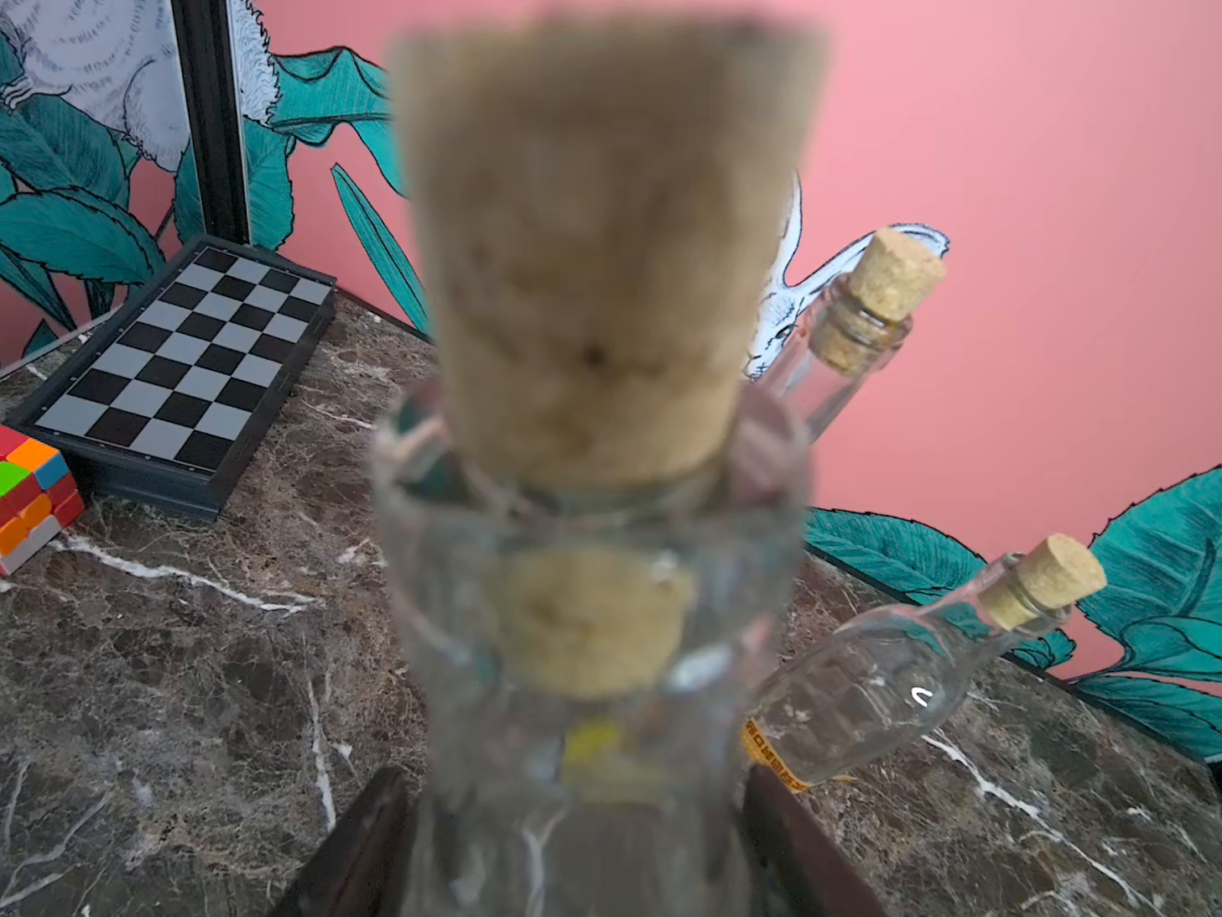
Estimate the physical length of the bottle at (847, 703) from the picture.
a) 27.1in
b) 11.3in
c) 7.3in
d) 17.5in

c

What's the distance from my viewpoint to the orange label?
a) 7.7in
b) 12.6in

b

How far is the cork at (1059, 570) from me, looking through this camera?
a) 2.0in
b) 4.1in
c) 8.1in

c

